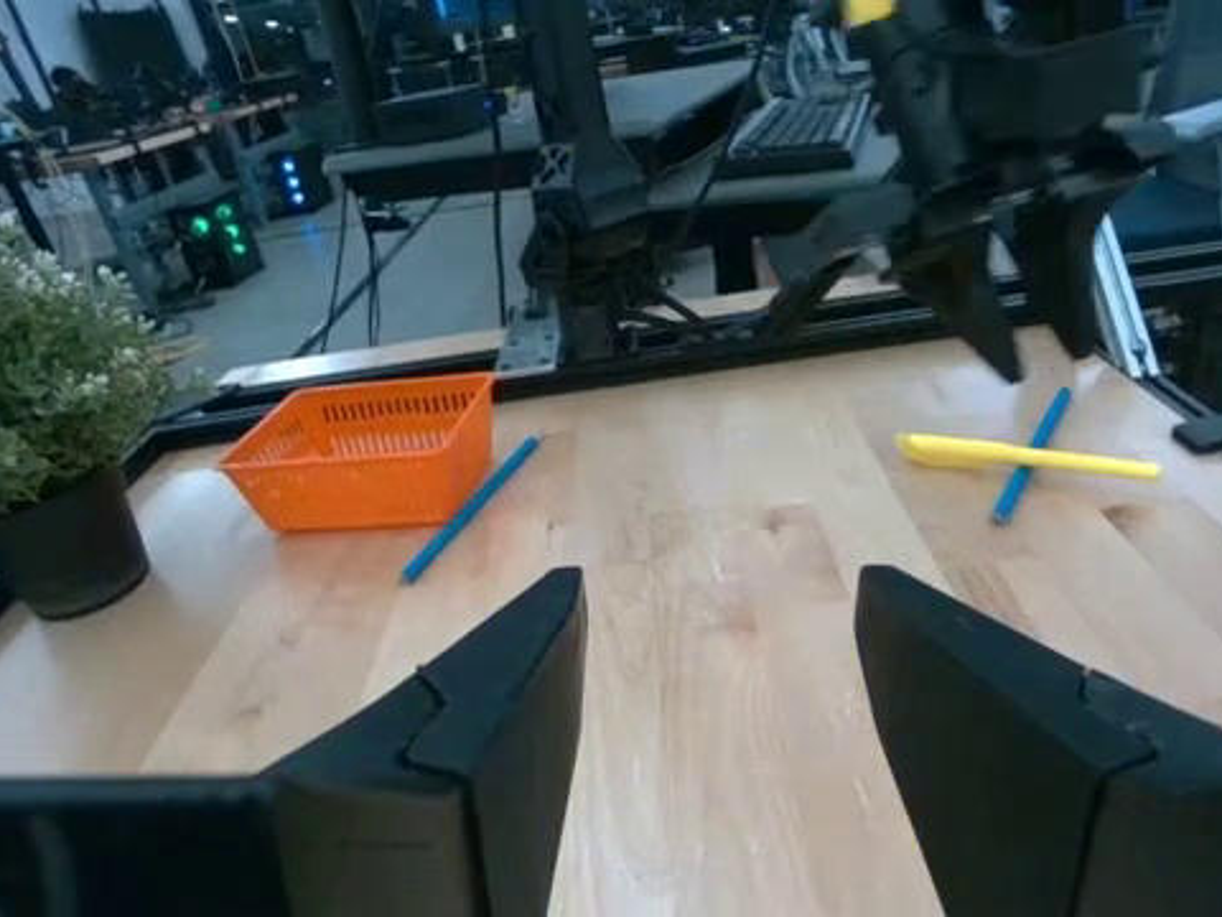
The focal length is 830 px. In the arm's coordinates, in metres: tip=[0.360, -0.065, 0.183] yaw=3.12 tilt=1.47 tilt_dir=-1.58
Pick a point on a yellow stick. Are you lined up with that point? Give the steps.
Yellow stick: pixel (1029, 454)
Going straight down, the gripper lands: below the image
Error right in the image: about 0.182 m
Error up in the image: about 0.327 m
Image right, in the arm's axes = (cos(yaw), sin(yaw)) = (cos(3.12), sin(3.12)) = (-1.000, 0.022)
Image up, in the arm's axes = (-sin(yaw), cos(yaw)) = (-0.022, -1.000)
Move = error right * image right + error up * image up = 0.182 * (-1.000, 0.022) + 0.327 * (-0.022, -1.000) = (-0.189, -0.323) m
Goal = tip + move = (0.360, -0.065) + (-0.189, -0.323) = (0.171, -0.388) m
Distance to move = sqrt((-0.189)^2 + (-0.323)^2) = 0.374 m
Lined up (within 0.02 m)? 0.374 >= 0.02, so no
